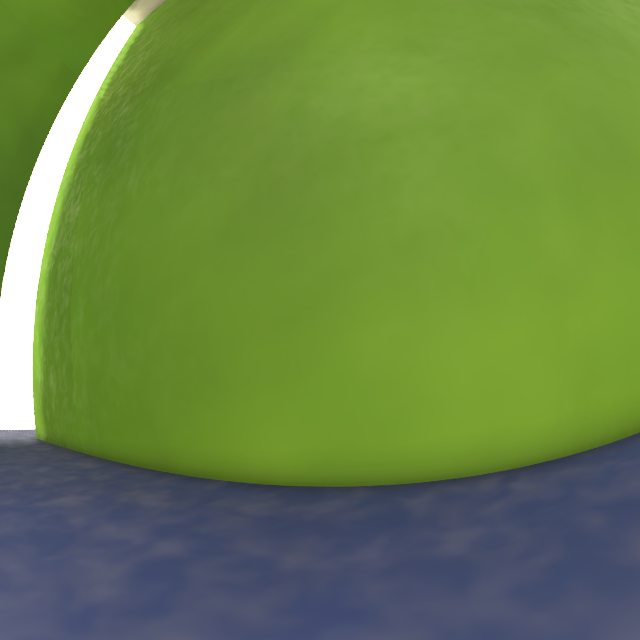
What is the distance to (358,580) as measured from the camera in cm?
12.6

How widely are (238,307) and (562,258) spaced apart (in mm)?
373

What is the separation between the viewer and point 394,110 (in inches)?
13.38

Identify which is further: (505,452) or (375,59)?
(375,59)

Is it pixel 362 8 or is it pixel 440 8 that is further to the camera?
pixel 362 8

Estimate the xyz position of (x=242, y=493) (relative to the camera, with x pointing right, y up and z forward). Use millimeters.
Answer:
(-86, -191, 307)

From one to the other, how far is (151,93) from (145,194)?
461 mm

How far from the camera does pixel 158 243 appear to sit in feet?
1.612

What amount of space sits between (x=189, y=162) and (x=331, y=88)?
284 millimetres

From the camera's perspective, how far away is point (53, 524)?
6.55 inches

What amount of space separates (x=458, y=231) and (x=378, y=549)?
28.6cm

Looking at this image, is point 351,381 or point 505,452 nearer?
point 505,452

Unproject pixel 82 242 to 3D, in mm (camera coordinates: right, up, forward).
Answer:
(-639, 209, 668)

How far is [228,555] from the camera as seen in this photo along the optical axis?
0.164 meters

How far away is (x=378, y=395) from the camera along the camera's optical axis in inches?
11.91

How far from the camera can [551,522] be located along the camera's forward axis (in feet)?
0.411

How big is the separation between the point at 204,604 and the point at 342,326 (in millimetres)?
274

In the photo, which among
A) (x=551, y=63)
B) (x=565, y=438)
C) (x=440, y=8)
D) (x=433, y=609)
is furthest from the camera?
(x=440, y=8)

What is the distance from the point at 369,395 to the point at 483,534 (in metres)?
0.179

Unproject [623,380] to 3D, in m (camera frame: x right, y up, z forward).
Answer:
(0.288, -0.057, 0.199)

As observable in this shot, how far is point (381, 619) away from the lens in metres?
0.090

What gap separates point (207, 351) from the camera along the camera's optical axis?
15.87 inches

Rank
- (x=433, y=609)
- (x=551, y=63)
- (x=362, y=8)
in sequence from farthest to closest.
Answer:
(x=362, y=8) > (x=551, y=63) > (x=433, y=609)
